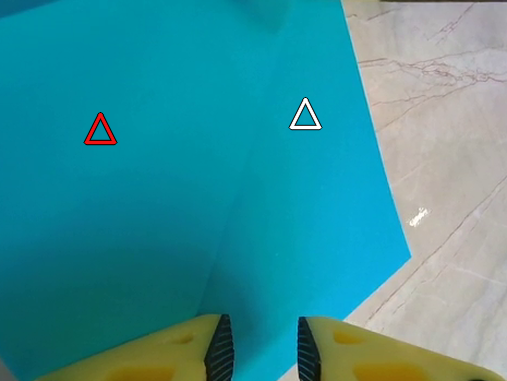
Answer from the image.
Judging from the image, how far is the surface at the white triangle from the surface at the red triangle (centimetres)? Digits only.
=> 4.6
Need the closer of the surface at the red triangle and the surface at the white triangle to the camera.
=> surface at the red triangle
